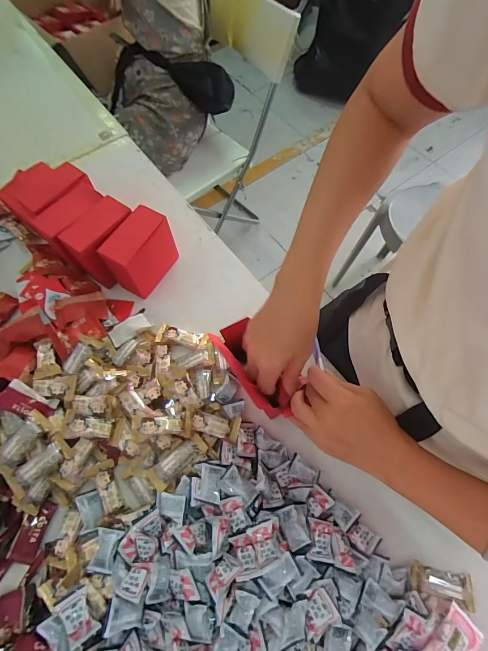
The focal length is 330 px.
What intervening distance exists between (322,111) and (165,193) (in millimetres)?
1502

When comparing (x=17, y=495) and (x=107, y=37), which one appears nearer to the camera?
(x=17, y=495)

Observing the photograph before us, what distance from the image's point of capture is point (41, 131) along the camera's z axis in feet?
2.390

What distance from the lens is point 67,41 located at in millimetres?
1013

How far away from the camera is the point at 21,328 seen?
488mm

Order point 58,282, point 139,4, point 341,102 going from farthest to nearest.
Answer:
point 341,102 → point 139,4 → point 58,282

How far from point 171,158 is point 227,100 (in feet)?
0.764

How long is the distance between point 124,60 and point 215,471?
110.3cm

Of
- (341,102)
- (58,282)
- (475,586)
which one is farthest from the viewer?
(341,102)

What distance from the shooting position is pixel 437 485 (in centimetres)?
28.1

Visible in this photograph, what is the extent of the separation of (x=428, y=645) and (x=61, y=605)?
1.271 feet

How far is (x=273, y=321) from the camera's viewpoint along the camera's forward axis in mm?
323

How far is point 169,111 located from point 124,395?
843mm

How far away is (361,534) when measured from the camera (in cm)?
40.3

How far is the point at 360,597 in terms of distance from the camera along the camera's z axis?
14.62 inches

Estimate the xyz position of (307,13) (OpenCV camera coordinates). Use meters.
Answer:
(0.382, -1.868, 1.987)

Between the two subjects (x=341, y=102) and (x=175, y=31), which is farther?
(x=341, y=102)

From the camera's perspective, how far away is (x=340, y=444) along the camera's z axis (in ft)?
1.034

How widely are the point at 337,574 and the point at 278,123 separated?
1790 mm

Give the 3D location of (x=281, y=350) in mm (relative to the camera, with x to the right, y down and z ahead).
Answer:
(37, 25, 322)

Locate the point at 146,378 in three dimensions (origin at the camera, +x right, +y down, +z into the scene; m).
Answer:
(-0.139, 0.075, 0.471)

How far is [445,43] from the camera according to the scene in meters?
0.208

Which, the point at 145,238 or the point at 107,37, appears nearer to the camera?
the point at 145,238
